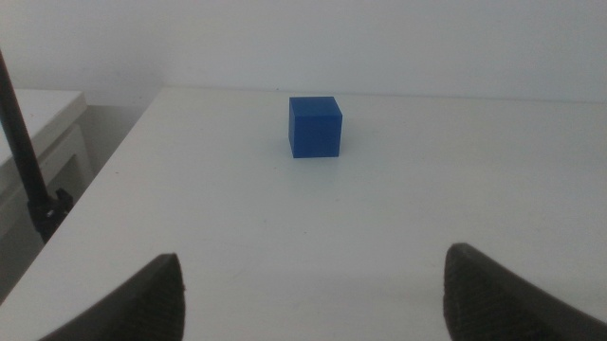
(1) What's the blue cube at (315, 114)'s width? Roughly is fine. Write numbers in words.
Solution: five centimetres
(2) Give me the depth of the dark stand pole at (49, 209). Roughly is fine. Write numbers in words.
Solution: forty-seven centimetres
